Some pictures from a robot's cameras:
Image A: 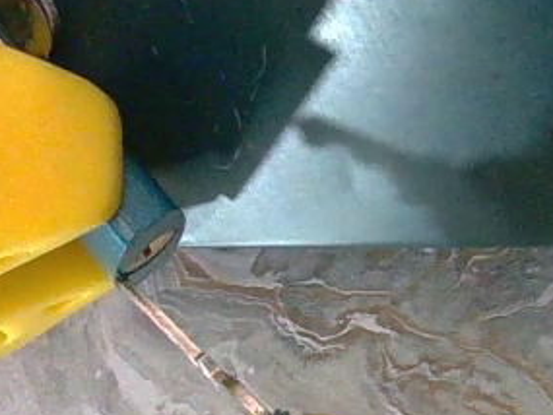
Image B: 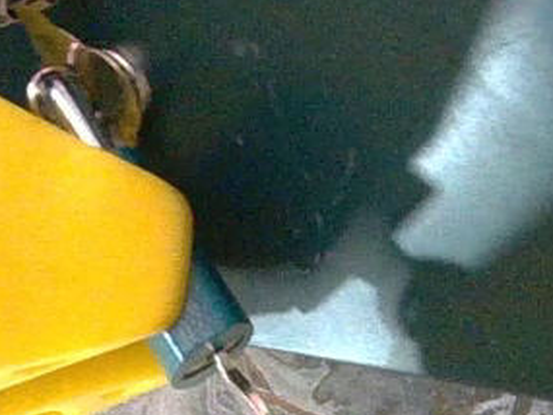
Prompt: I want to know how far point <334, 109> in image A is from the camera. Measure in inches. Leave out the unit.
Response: 3

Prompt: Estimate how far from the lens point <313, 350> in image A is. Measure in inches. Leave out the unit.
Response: 7

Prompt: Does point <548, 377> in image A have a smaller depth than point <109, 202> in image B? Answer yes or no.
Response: No

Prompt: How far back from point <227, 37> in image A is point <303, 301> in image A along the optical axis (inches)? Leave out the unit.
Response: 4

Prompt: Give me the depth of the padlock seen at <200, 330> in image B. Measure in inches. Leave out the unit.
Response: 3

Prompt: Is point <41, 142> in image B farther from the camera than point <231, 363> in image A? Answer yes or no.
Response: No

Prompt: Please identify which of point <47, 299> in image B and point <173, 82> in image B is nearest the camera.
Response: point <47, 299> in image B

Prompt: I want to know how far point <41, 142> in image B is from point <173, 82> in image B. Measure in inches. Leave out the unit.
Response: 1

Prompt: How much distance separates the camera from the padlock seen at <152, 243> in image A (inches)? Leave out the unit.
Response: 3

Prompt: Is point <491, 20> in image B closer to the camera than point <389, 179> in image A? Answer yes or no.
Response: Yes

